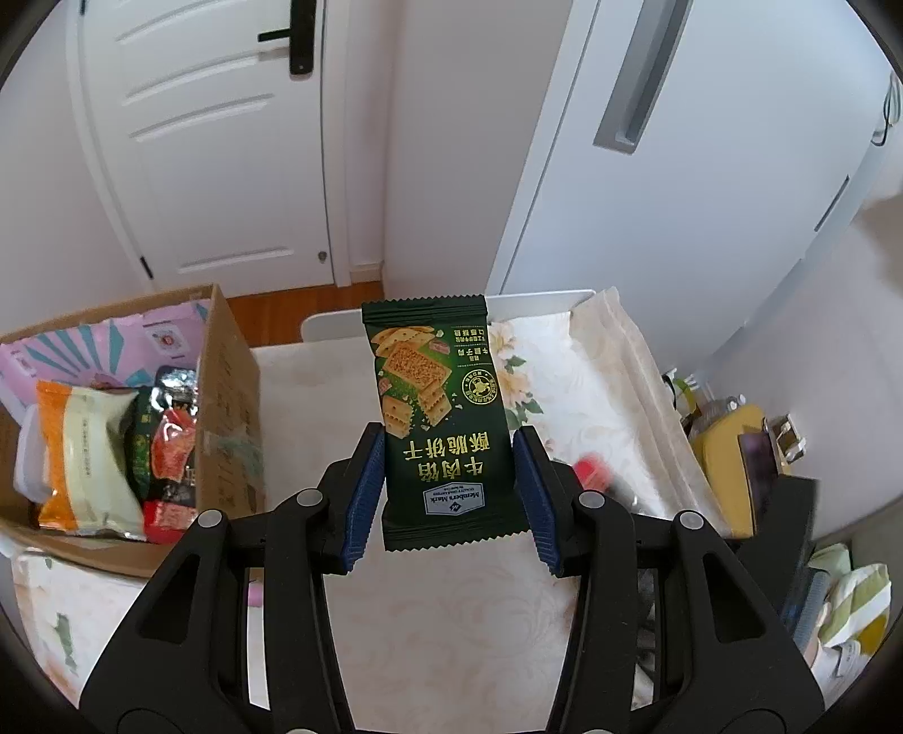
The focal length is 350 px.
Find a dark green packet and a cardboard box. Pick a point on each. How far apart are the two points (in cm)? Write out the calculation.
Dark green packet: at (450, 462), depth ≈ 11.4 cm
Cardboard box: at (227, 454), depth ≈ 15.3 cm
Offset across the image ≈ 12.2 cm
Depth offset = 15.3 - 11.4 = 3.9 cm
Total distance = √(offset across the image² + depth offset²) = √(12.2² + 3.9²) = 12.8 cm
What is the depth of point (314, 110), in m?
0.744
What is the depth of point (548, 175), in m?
0.241
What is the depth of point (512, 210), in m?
0.264
